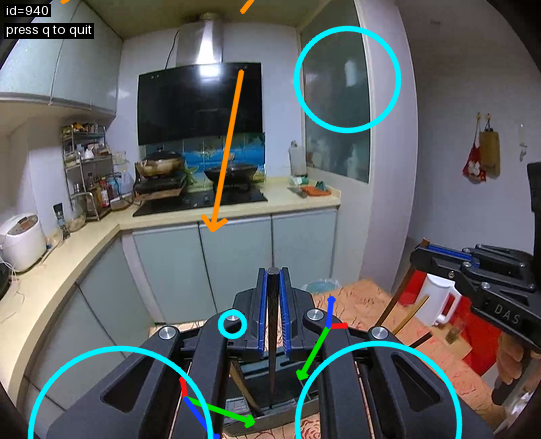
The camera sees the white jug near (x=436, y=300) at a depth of 561 mm.
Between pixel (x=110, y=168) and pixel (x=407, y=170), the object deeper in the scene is pixel (x=110, y=168).
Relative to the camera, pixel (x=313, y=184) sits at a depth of 1374 mm.
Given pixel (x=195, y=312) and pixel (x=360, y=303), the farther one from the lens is pixel (x=195, y=312).
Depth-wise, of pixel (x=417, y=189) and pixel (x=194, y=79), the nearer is pixel (x=194, y=79).
